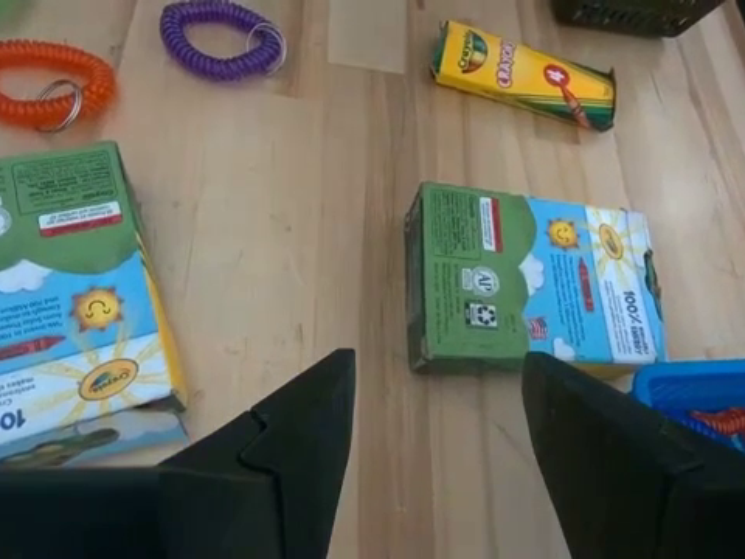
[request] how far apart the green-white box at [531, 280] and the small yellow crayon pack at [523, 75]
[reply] 12.5 cm.
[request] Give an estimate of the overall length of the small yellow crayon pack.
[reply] 10.0 cm.
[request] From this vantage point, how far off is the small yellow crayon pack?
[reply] 26.2 cm.
